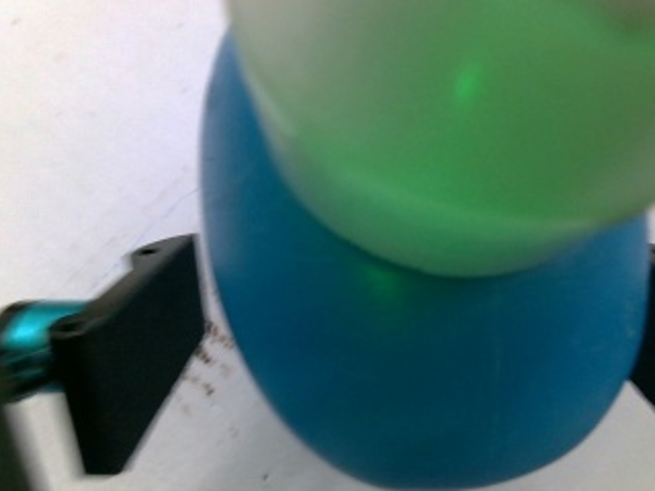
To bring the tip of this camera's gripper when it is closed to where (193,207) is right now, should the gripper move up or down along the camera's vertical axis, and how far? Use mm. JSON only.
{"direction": "up", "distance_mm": 25}

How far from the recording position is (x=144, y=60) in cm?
25.0

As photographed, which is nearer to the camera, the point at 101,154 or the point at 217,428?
the point at 217,428

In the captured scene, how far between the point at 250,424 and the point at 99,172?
143 millimetres

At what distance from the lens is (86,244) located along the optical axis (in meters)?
0.214

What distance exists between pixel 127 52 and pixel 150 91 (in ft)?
0.100

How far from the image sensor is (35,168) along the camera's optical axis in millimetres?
227

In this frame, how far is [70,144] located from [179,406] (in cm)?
14.4

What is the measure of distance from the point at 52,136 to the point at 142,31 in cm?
7.8

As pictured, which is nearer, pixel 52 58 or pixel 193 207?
pixel 193 207

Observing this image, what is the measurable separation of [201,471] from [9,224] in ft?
0.484

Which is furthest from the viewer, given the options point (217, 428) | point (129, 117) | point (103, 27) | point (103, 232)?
point (103, 27)

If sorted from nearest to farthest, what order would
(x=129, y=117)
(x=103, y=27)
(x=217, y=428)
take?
(x=217, y=428) < (x=129, y=117) < (x=103, y=27)

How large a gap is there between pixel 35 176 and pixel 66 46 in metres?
0.082

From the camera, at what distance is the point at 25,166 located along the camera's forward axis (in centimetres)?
22.8

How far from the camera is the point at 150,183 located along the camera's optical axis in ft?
0.734

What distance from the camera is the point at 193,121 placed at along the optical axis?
0.236 metres

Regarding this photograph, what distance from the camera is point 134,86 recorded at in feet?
0.800

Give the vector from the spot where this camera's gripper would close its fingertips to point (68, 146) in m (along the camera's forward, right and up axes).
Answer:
(0.120, -0.148, 0.057)

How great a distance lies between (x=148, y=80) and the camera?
245 mm

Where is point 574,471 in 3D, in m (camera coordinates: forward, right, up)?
(0.177, 0.103, -0.094)

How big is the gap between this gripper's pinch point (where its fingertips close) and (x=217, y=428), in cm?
11.9

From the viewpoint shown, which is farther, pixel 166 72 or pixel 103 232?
pixel 166 72

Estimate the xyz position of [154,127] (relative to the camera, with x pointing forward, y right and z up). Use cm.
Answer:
(23.5, -8.9, 6.1)

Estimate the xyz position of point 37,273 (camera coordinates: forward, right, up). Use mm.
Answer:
(210, -132, -13)

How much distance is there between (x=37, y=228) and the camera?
0.217m
